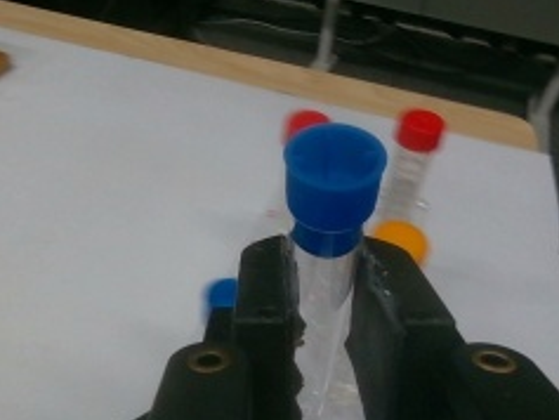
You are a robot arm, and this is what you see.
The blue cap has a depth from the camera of seventy-seven millimetres.
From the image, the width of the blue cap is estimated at fourteen millimetres.
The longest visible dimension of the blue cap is twenty-two millimetres.
